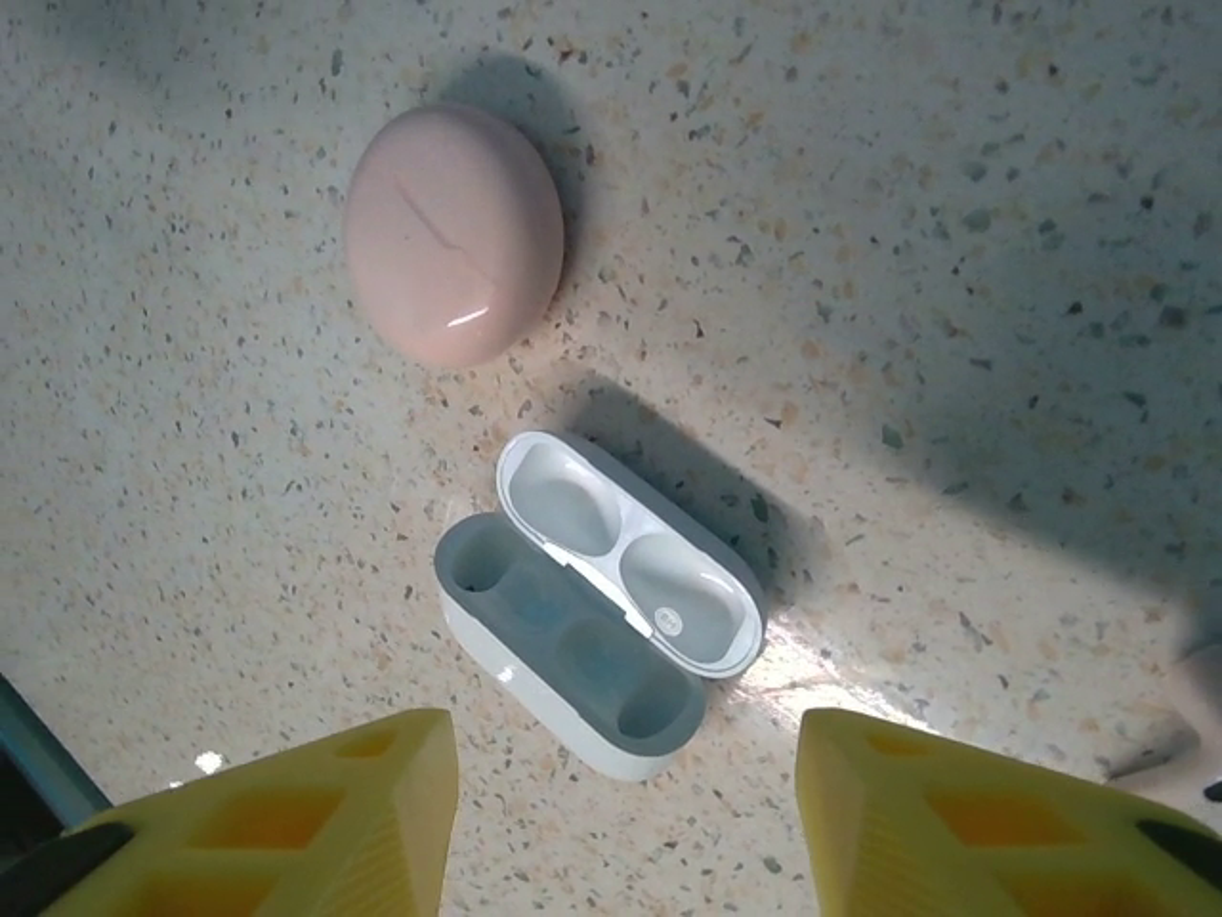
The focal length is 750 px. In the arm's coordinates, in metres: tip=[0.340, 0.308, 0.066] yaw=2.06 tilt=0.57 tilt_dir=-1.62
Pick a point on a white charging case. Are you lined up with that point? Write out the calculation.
White charging case: at (594, 640)
Where the gripper would land: (746, 623)
Error right in the image ≈ -0.027 m
Error up in the image ≈ -0.006 m
Image right, in the arm's axes = (cos(yaw), sin(yaw)) = (cos(2.06), sin(2.06)) = (-0.470, 0.883)
Image up, in the arm's axes = (-sin(yaw), cos(yaw)) = (-0.883, -0.470)
Move = error right * image right + error up * image up = -0.027 * (-0.470, 0.883) + (-0.006) * (-0.883, -0.470) = (0.018, -0.021) m
New position = tip + move = (0.340, 0.308) + (0.018, -0.021) = (0.358, 0.287) m
Distance to move = sqrt(0.018^2 + (-0.021)^2) = 0.028 m
Lined up (within 0.02 m)? 0.028 >= 0.02, so no
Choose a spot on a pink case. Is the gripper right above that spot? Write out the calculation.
Pink case: at (455, 234)
Where the gripper would land: (746, 623)
Error right in the image ≈ -0.052 m
Error up in the image ≈ 0.068 m
Image right, in the arm's axes = (cos(yaw), sin(yaw)) = (cos(2.06), sin(2.06)) = (-0.470, 0.883)
Image up, in the arm's axes = (-sin(yaw), cos(yaw)) = (-0.883, -0.470)
Move = error right * image right + error up * image up = -0.052 * (-0.470, 0.883) + 0.068 * (-0.883, -0.470) = (-0.036, -0.078) m
New position = tip + move = (0.340, 0.308) + (-0.036, -0.078) = (0.304, 0.230) m
Distance to move = sqrt((-0.036)^2 + (-0.078)^2) = 0.086 m
Lined up (within 0.02 m)? 0.086 >= 0.02, so no
